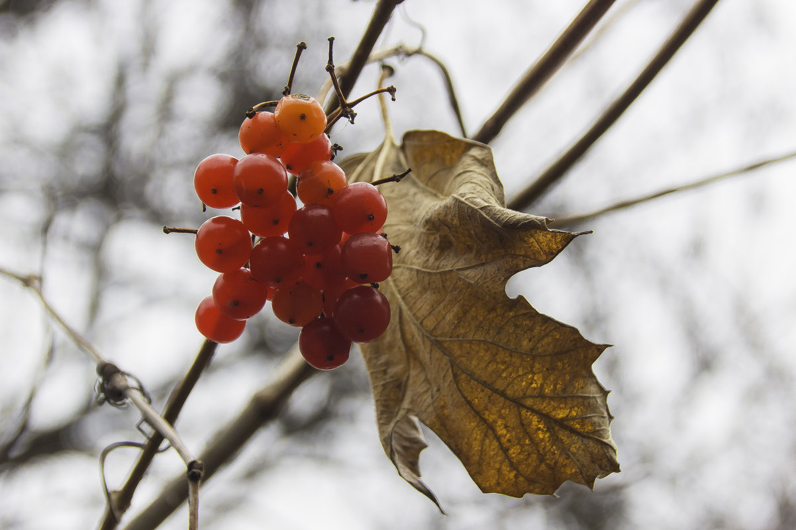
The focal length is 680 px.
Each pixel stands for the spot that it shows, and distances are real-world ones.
What's the as-the-crow-flies distance from the spot at column 508, row 411 to the spot at column 438, row 253? No need to be exact. Reply in plain English.
~1 inch

Does the red berry cluster sit beyond the 11 inches mark from the camera? Write 1 for yes and 0 for no.
0

what is distance of the glossy berry at column 239, row 294 to the camera
No need to be exact. Reply in plain English.
About 4 inches from the camera.

What's the depth to the viburnum berry at column 269, row 216? No need to be exact. Reply in plain English.
The depth is 4 inches.

What's the distance to the berry stem at column 294, row 67 from the camera position? No need to be exact. Reply in plain English.
The camera is 4 inches from the berry stem at column 294, row 67.

Estimate the camera's range to the spot at column 508, row 411. No need to be exact. Reply in plain English.
About 4 inches.

How far is the berry stem at column 294, row 67 away from the red berry cluster at column 310, row 244? No need to be exact. Reply in plain English.
Estimated: 1 inch.

